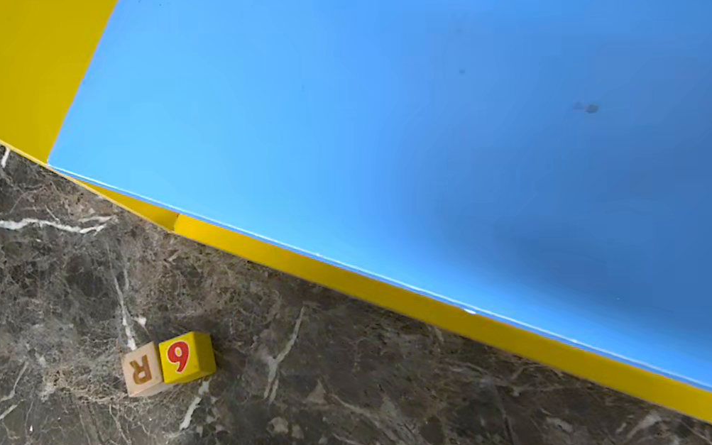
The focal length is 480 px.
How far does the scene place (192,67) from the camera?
0.266 m

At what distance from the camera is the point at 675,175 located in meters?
0.206

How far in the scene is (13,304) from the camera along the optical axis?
1.354ft

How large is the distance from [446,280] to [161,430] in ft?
0.895

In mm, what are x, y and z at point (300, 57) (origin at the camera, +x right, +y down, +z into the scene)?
(-30, -81, 255)

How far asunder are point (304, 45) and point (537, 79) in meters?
0.118

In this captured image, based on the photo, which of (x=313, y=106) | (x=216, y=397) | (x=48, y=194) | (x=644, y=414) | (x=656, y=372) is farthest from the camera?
(x=48, y=194)

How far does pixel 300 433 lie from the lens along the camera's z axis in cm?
33.9

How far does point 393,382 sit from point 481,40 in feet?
0.707

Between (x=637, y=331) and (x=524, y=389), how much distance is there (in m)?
0.145

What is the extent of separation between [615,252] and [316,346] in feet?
0.713

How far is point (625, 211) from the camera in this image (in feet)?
0.674

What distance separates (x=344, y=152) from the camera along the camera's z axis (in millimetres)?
236

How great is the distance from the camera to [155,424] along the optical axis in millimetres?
360

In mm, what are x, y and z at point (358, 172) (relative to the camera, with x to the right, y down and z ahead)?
(1, -22, 232)

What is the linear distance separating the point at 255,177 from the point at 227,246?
15.4 cm

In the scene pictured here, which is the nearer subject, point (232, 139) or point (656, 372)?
point (656, 372)

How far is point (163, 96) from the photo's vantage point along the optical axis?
0.264 meters

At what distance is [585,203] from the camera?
0.209 meters

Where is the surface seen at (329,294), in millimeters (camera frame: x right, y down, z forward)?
(-21, 52, 363)

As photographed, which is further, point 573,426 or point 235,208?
point 573,426

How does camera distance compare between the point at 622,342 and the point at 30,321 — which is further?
the point at 30,321

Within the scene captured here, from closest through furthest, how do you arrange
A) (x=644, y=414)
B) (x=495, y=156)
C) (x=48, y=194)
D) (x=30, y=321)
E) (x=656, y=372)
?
(x=656, y=372), (x=495, y=156), (x=644, y=414), (x=30, y=321), (x=48, y=194)
